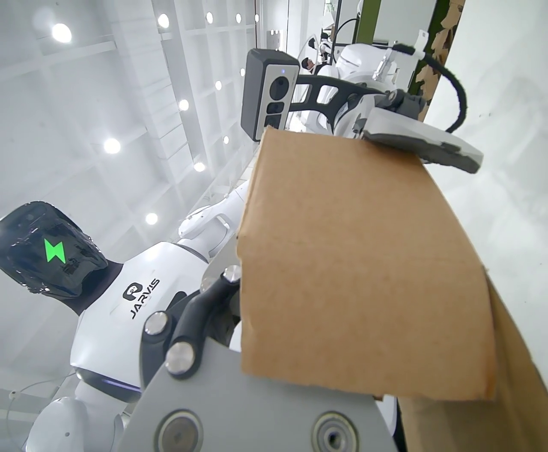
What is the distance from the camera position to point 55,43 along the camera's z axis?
2.536 meters

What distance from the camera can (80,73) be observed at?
305.6 cm

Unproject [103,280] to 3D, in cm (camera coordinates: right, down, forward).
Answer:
(-34.3, 12.9, 42.0)

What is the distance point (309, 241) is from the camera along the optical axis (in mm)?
61

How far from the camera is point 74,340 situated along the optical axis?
345 millimetres

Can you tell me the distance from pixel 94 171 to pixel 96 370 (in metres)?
4.432

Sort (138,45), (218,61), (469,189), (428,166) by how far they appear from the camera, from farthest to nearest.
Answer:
(218,61) > (138,45) > (428,166) > (469,189)

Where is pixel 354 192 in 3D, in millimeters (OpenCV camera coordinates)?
(33, -10, 75)

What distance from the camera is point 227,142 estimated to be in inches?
248.89

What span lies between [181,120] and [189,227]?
5.289 m

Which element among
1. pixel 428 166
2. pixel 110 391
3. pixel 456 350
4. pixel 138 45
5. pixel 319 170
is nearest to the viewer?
pixel 456 350

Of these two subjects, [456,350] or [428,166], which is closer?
[456,350]

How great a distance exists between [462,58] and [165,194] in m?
5.275

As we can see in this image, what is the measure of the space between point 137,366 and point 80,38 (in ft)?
15.883

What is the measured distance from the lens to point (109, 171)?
12.560 ft

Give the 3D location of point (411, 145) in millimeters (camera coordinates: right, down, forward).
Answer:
(68, -34, 90)

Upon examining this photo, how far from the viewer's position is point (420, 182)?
80mm

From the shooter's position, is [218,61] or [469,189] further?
[218,61]

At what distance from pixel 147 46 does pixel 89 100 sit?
1635mm

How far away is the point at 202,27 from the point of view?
451.1cm

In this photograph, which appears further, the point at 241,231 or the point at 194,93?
the point at 194,93

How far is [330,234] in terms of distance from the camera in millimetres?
62

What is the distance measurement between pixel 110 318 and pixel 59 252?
20.6 cm
